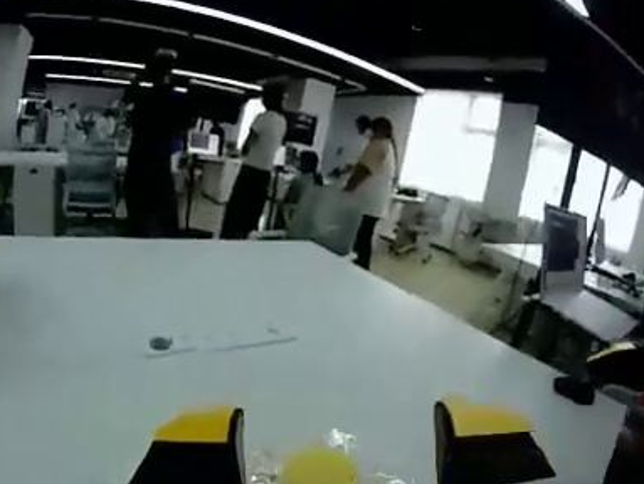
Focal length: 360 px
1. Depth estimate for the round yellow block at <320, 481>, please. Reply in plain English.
The distance between the lens and the round yellow block at <320, 481> is 29.5 cm.
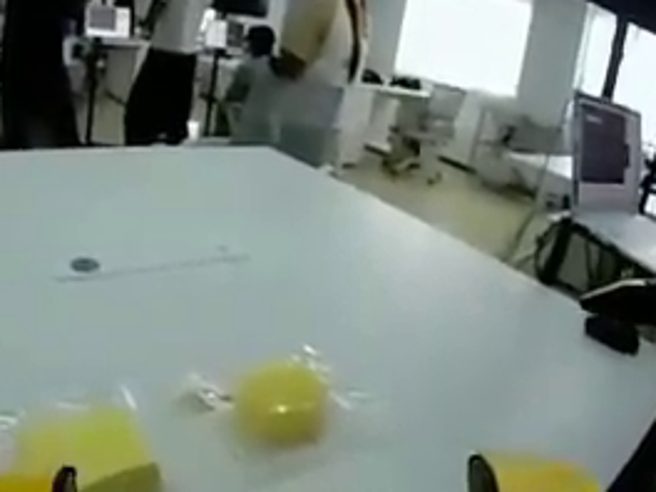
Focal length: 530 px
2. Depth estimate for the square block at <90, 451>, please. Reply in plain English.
The distance between the lens and the square block at <90, 451> is 32.1 cm.
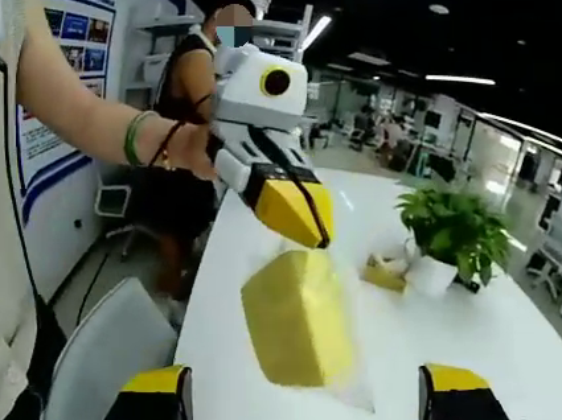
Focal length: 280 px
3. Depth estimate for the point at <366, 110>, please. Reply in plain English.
The distance between the lens and the point at <366, 110> is 581.5 cm.
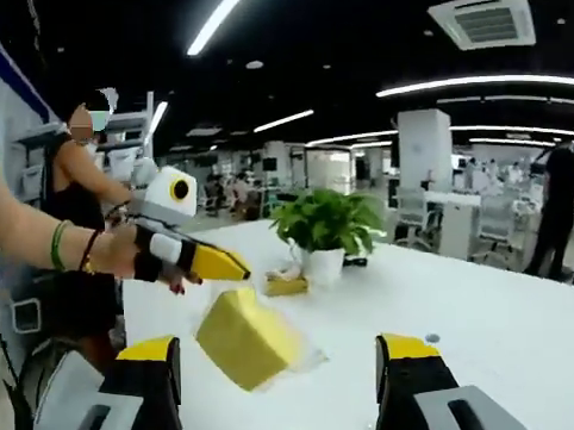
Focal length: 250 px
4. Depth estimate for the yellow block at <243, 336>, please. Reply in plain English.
The distance between the lens and the yellow block at <243, 336> is 18.5 cm.
